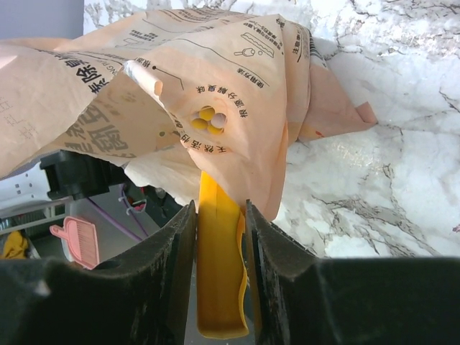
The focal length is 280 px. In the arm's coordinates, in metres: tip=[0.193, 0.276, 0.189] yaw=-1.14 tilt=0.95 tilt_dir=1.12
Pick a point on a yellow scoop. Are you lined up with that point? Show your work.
Yellow scoop: pixel (221, 269)
Where the gripper would land if lowered vertically: (220, 211)
Offset right in the image: about 0.014 m
Offset up in the image: about -0.022 m
Image right, in the arm's axes = (cos(yaw), sin(yaw)) = (cos(-1.14), sin(-1.14)) = (0.418, -0.909)
Image up, in the arm's axes = (-sin(yaw), cos(yaw)) = (0.909, 0.418)
Move = offset right * image right + offset up * image up = 0.014 * (0.418, -0.909) + (-0.022) * (0.909, 0.418) = (-0.014, -0.022) m
Goal = tip + move = (0.193, 0.276) + (-0.014, -0.022) = (0.179, 0.254) m
Distance to move = sqrt((-0.014)^2 + (-0.022)^2) = 0.026 m
Lined up (within 0.02 m)? 0.026 >= 0.02, so no
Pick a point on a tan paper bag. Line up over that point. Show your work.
Tan paper bag: pixel (240, 73)
Where the gripper would land if lowered vertically: (220, 211)
Offset right in the image: about -0.011 m, ignoring height (the point only appears right of the landing spot because of the viewpoint)
Offset up in the image: about 0.073 m
Image right, in the arm's axes = (cos(yaw), sin(yaw)) = (cos(-1.14), sin(-1.14)) = (0.418, -0.909)
Image up, in the arm's axes = (-sin(yaw), cos(yaw)) = (0.909, 0.418)
Move = offset right * image right + offset up * image up = -0.011 * (0.418, -0.909) + 0.073 * (0.909, 0.418) = (0.062, 0.041) m
Goal = tip + move = (0.193, 0.276) + (0.062, 0.041) = (0.255, 0.317) m
Distance to move = sqrt(0.062^2 + 0.041^2) = 0.074 m
Lined up before the move (within 0.02 m)? 0.074 >= 0.02, so no
